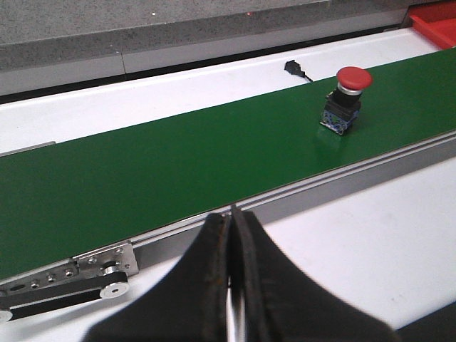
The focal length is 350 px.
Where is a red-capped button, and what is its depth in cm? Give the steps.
Pixel: (353, 78)
Edge pixels: (338, 78), (372, 78)
Span in the image = 372 - 338 = 34 px
Physical span: about 3.6 cm
Distance = focal length * physical span / span in the image = 350 * 3.6 / 34 = 37.1 cm
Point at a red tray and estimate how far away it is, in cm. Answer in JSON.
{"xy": [434, 19], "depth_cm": 76.5}
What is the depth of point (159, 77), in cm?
60.3
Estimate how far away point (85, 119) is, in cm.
52.7
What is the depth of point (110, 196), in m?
0.359
